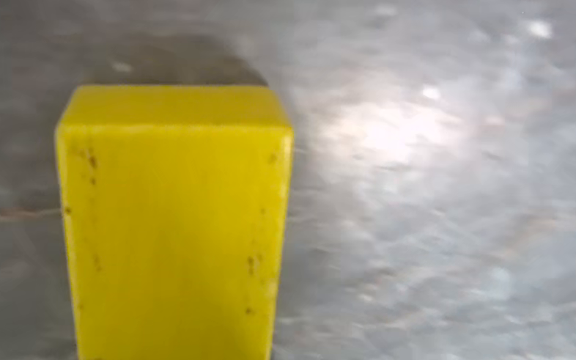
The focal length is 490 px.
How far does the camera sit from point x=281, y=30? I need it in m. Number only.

0.067

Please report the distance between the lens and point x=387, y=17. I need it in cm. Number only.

7.0

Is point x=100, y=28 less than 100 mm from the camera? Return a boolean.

True

